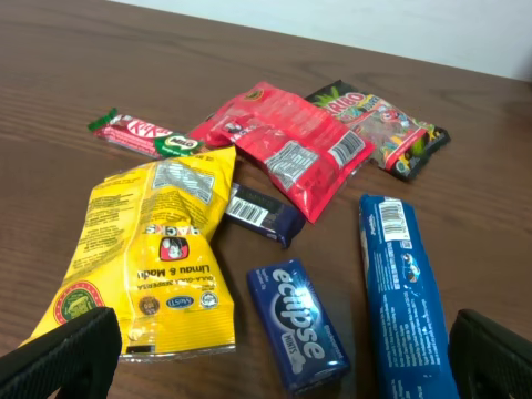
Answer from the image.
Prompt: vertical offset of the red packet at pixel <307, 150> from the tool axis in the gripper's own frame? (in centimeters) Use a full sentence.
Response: The up/down move of the end effector in its own frame that lines it up with the red packet at pixel <307, 150> is 2.7cm down.

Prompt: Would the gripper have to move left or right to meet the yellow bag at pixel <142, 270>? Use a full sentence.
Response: To center on the yellow bag at pixel <142, 270>, the arm must translate left.

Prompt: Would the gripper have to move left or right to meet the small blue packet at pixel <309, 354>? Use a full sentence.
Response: To center on the small blue packet at pixel <309, 354>, the arm must translate right.

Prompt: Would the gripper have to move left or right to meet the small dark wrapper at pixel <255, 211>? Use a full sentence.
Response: To center on the small dark wrapper at pixel <255, 211>, the arm must translate left.

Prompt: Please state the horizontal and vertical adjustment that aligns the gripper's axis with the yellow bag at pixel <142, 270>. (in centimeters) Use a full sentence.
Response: The in-plane displacement from the gripper axis to the yellow bag at pixel <142, 270> amounts to 7.8cm left and 5.3cm down.

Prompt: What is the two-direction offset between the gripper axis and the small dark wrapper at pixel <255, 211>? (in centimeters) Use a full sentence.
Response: Aligning the claw with the small dark wrapper at pixel <255, 211> in the end effector's frame takes 2.0cm left and 5.9cm down.

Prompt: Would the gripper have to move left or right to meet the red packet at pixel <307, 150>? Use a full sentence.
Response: To center on the red packet at pixel <307, 150>, the arm must translate right.

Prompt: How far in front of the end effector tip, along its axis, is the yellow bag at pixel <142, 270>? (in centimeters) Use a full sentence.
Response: The approach depth from the fingertips to the yellow bag at pixel <142, 270> is about 9.3cm.

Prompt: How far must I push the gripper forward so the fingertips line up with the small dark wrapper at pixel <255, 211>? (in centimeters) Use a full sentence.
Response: The approach-axis offset between the TCP and the small dark wrapper at pixel <255, 211> is 17.7cm.

